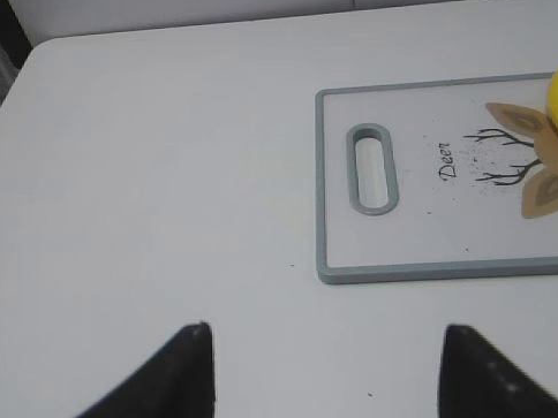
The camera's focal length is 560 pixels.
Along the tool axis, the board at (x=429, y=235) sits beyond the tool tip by two hundred ninety-eight millimetres.
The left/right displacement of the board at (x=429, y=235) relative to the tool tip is eighty-two millimetres to the right.
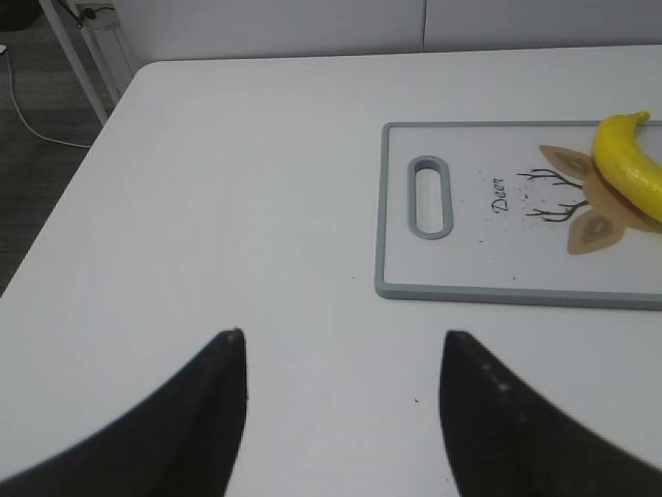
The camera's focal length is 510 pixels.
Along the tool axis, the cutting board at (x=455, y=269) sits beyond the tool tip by two hundred eighty-five millimetres.
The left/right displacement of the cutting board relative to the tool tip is ninety-seven millimetres to the right.
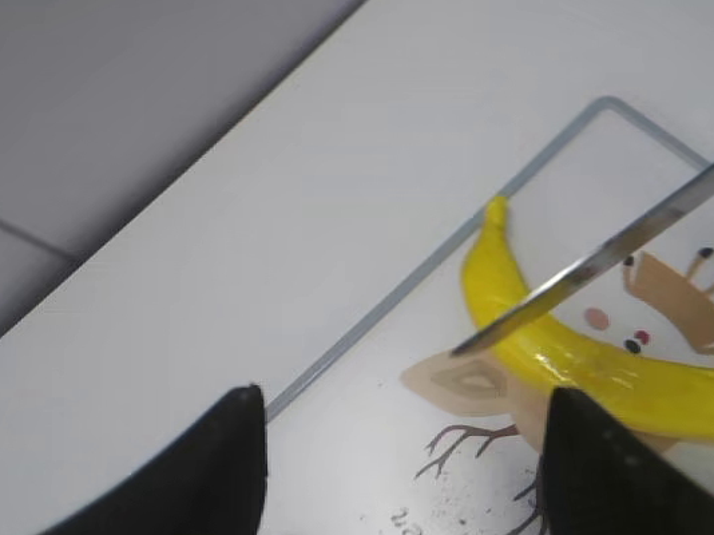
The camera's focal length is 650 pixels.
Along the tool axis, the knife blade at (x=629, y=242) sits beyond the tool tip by two hundred forty millimetres.
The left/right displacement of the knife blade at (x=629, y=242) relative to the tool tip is one hundred twenty-six millimetres to the right.
